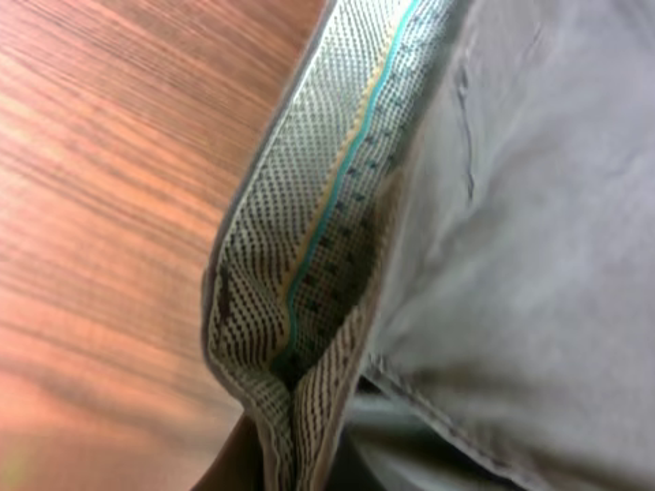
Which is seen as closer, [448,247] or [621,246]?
[448,247]

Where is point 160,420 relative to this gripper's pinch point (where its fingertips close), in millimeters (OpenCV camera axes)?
(-78, 57, 127)

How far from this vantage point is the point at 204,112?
161 millimetres

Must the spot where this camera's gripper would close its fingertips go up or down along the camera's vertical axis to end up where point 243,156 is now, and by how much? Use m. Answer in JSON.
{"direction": "up", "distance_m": 0.070}

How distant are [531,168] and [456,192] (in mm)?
54

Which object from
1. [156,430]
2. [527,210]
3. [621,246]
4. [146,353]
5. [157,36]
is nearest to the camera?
[157,36]

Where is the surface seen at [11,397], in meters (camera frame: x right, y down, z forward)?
(-0.140, 0.068, 0.185)

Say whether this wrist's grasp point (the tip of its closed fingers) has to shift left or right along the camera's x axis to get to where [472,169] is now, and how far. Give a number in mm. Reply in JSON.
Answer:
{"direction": "right", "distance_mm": 85}

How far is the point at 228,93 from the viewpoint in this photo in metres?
0.161

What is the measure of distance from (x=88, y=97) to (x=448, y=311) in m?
0.204

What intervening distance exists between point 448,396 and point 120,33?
24.4 centimetres

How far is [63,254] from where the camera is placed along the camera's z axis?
0.541 feet

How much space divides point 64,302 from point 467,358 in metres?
0.215

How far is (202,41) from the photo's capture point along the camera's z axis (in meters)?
0.150

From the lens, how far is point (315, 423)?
2.87 inches

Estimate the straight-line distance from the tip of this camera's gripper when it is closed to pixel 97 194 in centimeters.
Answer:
11.5

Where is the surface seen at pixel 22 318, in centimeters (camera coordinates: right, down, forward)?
(-12.4, 3.0, 17.0)

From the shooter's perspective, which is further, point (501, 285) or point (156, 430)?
point (501, 285)

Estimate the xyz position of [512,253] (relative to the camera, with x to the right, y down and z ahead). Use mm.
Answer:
(107, 4, 266)

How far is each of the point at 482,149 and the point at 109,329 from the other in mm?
205

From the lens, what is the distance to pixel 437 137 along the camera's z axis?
0.227m

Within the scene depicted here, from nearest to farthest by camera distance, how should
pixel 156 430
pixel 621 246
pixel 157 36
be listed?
pixel 157 36 → pixel 156 430 → pixel 621 246

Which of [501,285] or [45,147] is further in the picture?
[501,285]

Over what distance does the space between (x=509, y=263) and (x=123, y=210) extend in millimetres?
212

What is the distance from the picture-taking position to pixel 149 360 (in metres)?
0.203

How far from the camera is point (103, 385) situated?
0.655ft

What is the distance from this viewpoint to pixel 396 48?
0.667 ft
